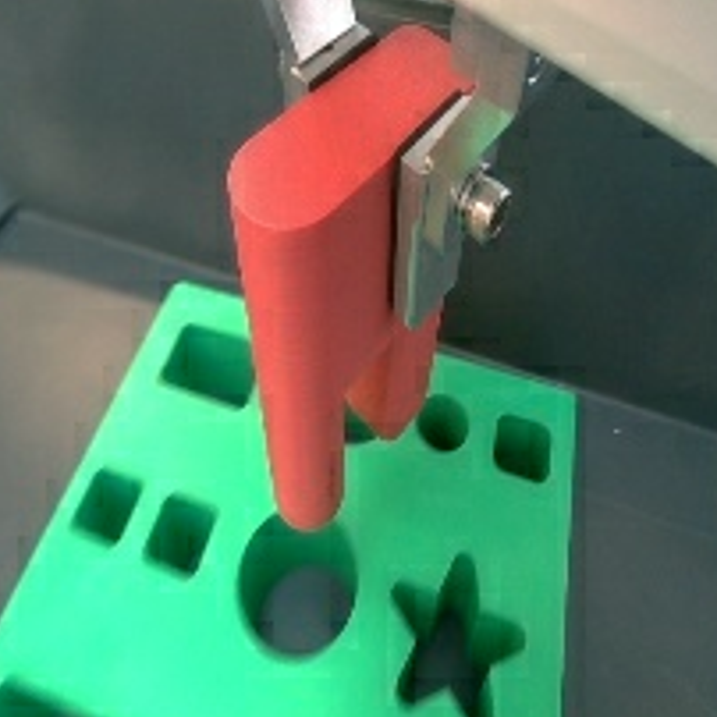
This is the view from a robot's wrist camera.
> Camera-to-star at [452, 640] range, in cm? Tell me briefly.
I'd say 27.0 cm.
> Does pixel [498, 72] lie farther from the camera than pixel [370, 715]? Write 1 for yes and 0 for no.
0
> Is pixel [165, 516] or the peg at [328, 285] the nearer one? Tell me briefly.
The peg at [328, 285], it seems.
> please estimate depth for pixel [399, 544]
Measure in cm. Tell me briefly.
Pixel [399, 544] sits about 24.7 cm away.
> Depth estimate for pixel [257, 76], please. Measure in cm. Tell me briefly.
Roughly 32.1 cm.
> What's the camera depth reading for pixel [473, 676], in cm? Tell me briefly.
Estimated at 26.4 cm.
